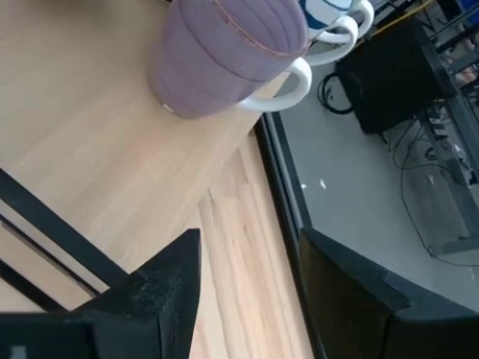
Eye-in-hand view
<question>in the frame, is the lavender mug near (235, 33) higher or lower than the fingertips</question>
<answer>higher</answer>
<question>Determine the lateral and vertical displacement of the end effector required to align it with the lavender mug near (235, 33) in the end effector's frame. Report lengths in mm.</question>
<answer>4 millimeters to the left and 67 millimeters up</answer>
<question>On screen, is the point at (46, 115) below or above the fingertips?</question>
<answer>above</answer>
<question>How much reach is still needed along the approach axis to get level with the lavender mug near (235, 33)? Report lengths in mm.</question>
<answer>around 112 millimeters</answer>
